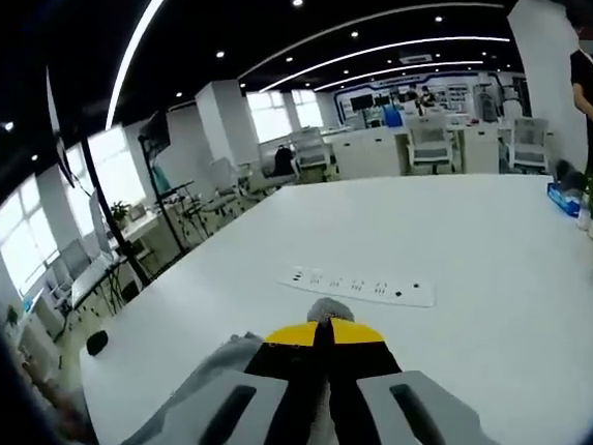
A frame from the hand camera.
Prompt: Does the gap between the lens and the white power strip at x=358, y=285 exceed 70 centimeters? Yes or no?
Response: No

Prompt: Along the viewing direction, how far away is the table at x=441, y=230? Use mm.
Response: 401 millimeters

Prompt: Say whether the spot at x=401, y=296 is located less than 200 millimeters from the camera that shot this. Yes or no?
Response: No

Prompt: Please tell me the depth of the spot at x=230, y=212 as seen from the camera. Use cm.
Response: 368 centimeters

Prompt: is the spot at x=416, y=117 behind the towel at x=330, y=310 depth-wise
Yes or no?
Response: Yes

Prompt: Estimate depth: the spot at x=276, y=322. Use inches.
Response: 13 inches

